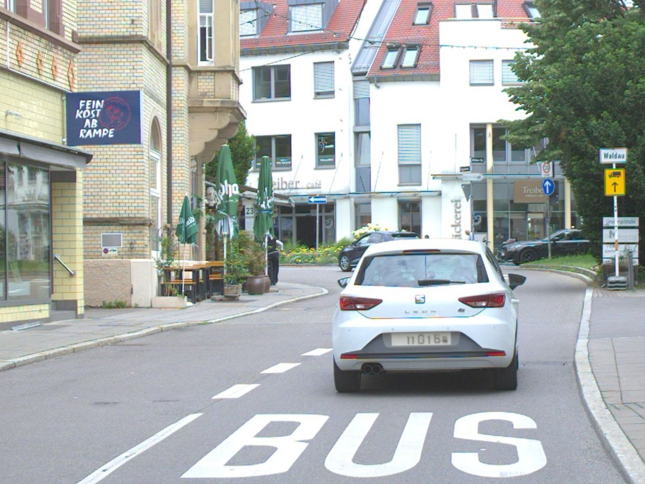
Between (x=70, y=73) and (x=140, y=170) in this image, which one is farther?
(x=140, y=170)

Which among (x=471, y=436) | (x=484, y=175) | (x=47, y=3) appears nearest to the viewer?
(x=471, y=436)

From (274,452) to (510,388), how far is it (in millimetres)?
3951

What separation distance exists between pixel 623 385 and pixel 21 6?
46.0 feet

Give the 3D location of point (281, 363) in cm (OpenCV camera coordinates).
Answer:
(-49, 144, 2162)

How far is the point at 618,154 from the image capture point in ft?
133

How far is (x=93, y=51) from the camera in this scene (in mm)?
31937

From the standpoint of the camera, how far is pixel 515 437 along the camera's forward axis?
1353cm

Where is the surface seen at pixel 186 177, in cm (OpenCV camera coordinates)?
(-317, -148, 4246)

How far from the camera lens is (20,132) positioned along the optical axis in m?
27.3

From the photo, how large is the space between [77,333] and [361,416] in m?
12.3

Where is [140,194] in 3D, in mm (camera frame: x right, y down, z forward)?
(-3810, -986, 38008)

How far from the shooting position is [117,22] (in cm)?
3806

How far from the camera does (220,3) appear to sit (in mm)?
43854

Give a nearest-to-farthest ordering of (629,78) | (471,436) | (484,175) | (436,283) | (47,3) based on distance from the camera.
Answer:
(471,436)
(436,283)
(47,3)
(629,78)
(484,175)

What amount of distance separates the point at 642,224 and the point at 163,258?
36.7 feet

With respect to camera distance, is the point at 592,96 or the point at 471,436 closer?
the point at 471,436

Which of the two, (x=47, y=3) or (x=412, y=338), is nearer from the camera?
(x=412, y=338)

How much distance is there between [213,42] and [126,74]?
5979mm

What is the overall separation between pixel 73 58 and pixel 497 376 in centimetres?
1619

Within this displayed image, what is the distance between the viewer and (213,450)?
13.1 meters

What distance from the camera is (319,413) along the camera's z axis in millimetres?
15588

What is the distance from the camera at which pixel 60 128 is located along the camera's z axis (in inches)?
1167
